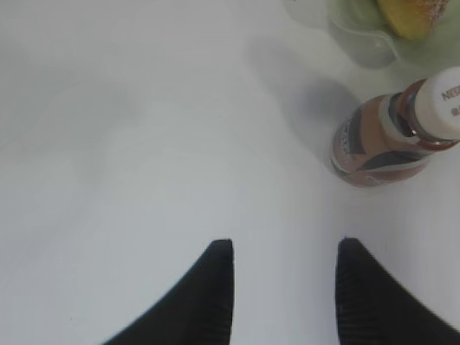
alignment move for the coffee seen at (416, 129)?
That's 2.6 inches right and 0.3 inches up.
Question for the scene: gripper goes 9 inches ahead in its facing direction — is the coffee seen at (416, 129) still beyond it? Write 1 for yes and 0 for no.
0
